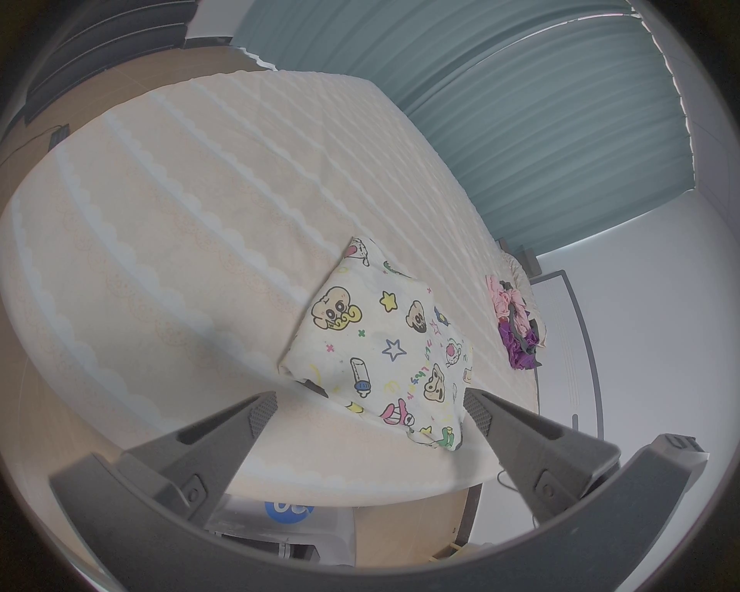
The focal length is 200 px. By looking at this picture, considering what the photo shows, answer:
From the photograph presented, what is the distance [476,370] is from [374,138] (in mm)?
653

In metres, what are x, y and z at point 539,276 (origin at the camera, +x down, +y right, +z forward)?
(-0.182, 1.562, 1.483)

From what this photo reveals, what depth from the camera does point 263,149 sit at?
208 millimetres

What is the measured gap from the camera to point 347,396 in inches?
6.67

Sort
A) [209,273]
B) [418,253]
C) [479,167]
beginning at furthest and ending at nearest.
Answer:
[479,167] → [418,253] → [209,273]

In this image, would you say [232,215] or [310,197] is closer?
[232,215]

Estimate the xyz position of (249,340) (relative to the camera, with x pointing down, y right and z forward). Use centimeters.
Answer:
(3.6, -9.8, 14.7)

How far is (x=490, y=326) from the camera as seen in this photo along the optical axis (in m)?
0.59

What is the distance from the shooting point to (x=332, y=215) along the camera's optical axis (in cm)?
25.9

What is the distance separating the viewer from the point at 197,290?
5.10 inches

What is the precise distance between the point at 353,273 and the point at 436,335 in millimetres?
147

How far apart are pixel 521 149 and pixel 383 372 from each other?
1746 millimetres

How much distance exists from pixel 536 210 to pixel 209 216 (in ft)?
6.75

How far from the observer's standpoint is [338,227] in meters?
0.26

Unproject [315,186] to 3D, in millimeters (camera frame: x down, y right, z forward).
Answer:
(-152, -75, 251)

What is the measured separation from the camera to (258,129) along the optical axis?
8.27 inches

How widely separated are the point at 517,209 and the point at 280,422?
2.00 m

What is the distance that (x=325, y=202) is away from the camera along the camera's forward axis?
256mm

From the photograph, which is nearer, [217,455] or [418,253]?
[217,455]

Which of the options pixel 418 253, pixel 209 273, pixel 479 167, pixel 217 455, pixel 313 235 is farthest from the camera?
pixel 479 167

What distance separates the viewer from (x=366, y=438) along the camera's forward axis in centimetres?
18.9

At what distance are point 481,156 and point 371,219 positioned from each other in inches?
57.90
